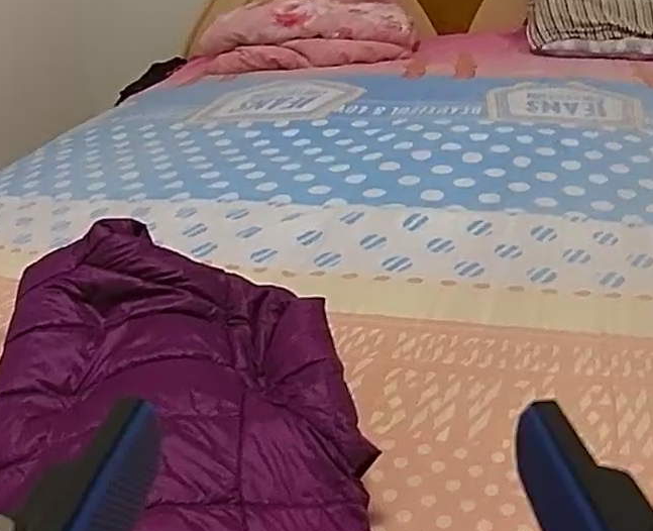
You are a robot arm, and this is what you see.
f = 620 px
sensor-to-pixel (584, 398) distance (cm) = 42.6
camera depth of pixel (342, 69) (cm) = 148.4
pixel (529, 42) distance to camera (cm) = 166.8
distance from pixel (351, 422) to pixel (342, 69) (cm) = 128.3
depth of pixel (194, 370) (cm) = 37.3
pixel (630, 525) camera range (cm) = 7.5
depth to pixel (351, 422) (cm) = 33.4
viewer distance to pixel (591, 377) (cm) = 44.7
